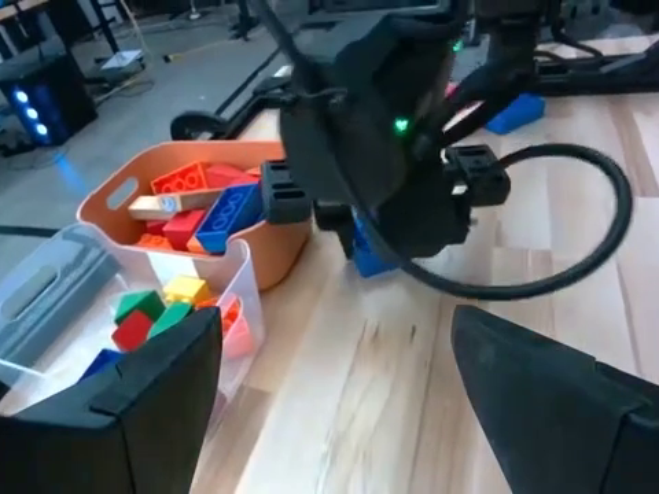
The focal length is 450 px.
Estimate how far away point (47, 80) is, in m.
3.385
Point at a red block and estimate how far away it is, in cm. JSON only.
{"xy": [183, 225], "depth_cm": 39.4}
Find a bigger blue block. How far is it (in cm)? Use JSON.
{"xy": [238, 207], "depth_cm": 37.2}
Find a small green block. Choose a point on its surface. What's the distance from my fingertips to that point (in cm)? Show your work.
Where the fingertips would meet: at (336, 328), depth ≈ 11.0 cm
Small green block: at (143, 301), depth ≈ 36.5 cm
Ahead = object depth - fingertip depth = 36.5 - 11.0 = 25.5 cm
Right of the fingertips ≈ -13.5 cm
Down from the fingertips ≈ 2.3 cm
Distance = √(ahead² + right² + down²) = √(25.5² + (-13.5)² + 2.3²) = 28.9 cm
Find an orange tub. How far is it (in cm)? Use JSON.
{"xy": [278, 240], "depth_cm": 37.4}
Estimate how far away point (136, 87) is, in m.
4.310
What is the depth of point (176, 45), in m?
4.920
